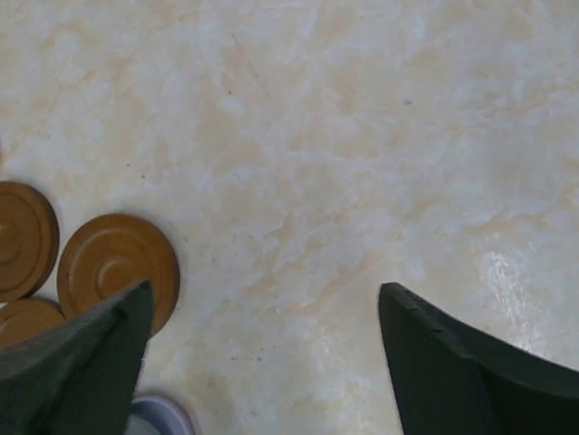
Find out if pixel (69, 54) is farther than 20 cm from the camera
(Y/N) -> Y
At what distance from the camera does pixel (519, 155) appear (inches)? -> 12.4 in
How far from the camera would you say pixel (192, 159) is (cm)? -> 37.3 cm
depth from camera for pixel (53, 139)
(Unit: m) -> 0.407 m
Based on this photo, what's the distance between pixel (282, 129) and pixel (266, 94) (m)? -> 0.032 m
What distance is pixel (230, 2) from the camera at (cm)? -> 37.7 cm
